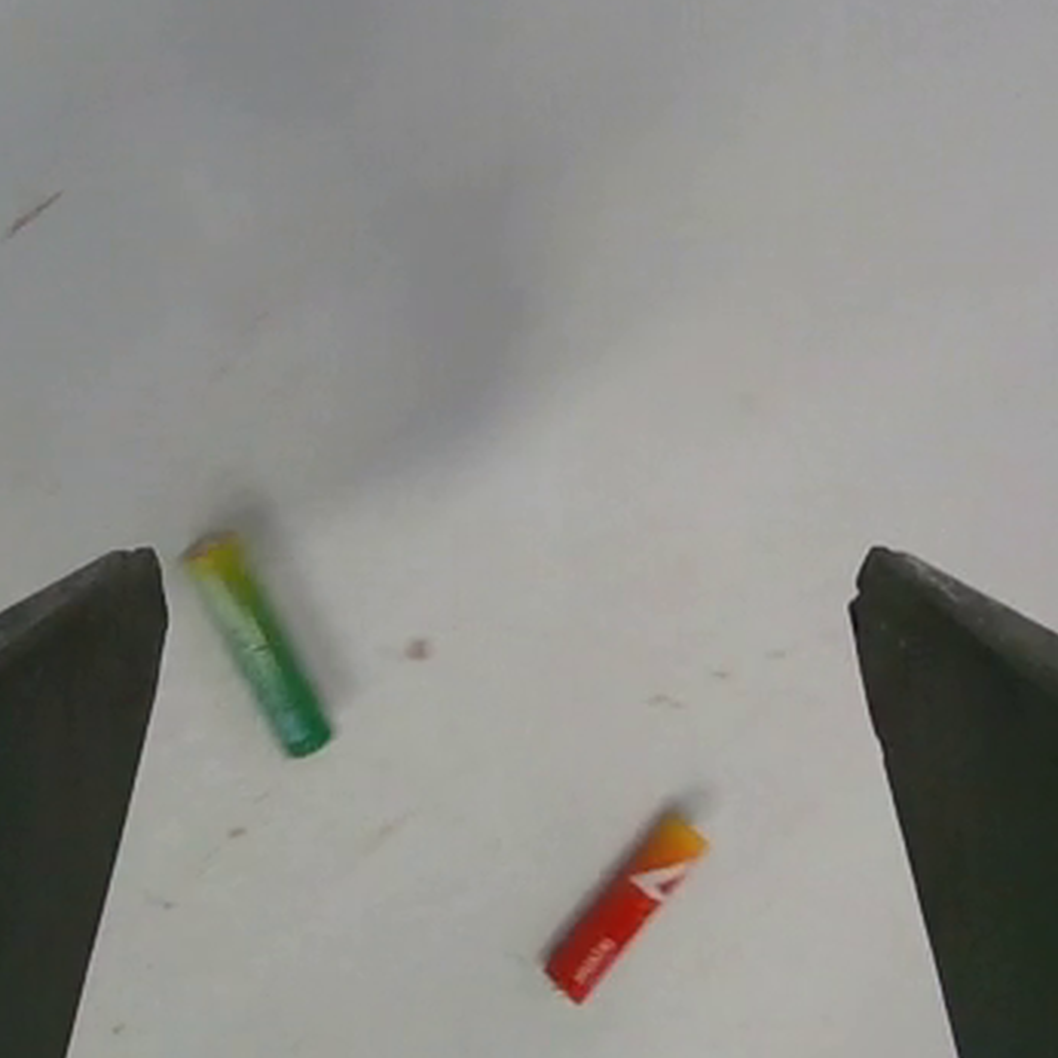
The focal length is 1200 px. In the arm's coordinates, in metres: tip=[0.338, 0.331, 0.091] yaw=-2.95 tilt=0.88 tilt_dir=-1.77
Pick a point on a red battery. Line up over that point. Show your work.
Red battery: pixel (655, 869)
Where the gripper would land: (334, 498)
Offset right in the image ≈ 0.066 m
Offset up in the image ≈ -0.082 m
Image right, in the arm's axes = (cos(yaw), sin(yaw)) = (cos(-2.95), sin(-2.95)) = (-0.982, -0.190)
Image up, in the arm's axes = (-sin(yaw), cos(yaw)) = (0.190, -0.982)
Move = offset right × image right + offset up × image up = 0.066 × (-0.982, -0.190) + (-0.082) × (0.190, -0.982) = (-0.080, 0.068) m
Target = tip + move = (0.338, 0.331) + (-0.080, 0.068) = (0.258, 0.399) m
Length of the move = √((-0.080)² + 0.068²) = 0.105 m
Lined up before the move (within 0.02 m)? 0.105 ≥ 0.02, so no
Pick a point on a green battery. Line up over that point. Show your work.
Green battery: pixel (218, 570)
Where the gripper would land: (334, 498)
Offset right in the image ≈ -0.022 m
Offset up in the image ≈ -0.011 m
Image right, in the arm's axes = (cos(yaw), sin(yaw)) = (cos(-2.95), sin(-2.95)) = (-0.982, -0.190)
Image up, in the arm's axes = (-sin(yaw), cos(yaw)) = (0.190, -0.982)
Move = offset right × image right + offset up × image up = -0.022 × (-0.982, -0.190) + (-0.011) × (0.190, -0.982) = (0.020, 0.015) m
Target = tip + move = (0.338, 0.331) + (0.020, 0.015) = (0.358, 0.346) m
Length of the move = √(0.020² + 0.015²) = 0.025 m
Lined up before the move (within 0.02 m)? 0.025 ≥ 0.02, so no
